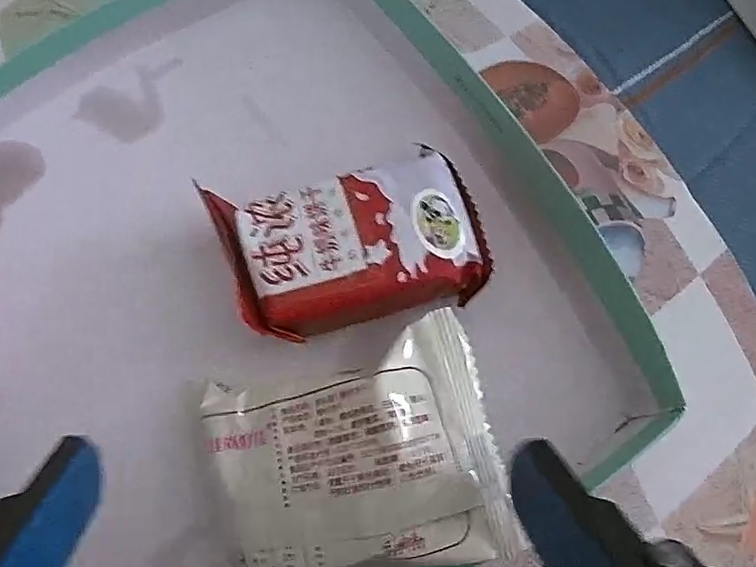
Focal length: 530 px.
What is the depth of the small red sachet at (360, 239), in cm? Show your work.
Physical span ≈ 7.2 cm
Endpoints: (233, 268), (476, 213)
Span in the image = √((476 − 233)² + (268 − 213)²) = 249 px
Distance from the camera = focal length × physical span / span in the image = 530 × 7.2 / 249 = 15.3 cm
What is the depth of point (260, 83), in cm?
19.7
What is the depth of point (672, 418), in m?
0.119
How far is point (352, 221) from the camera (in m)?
0.148
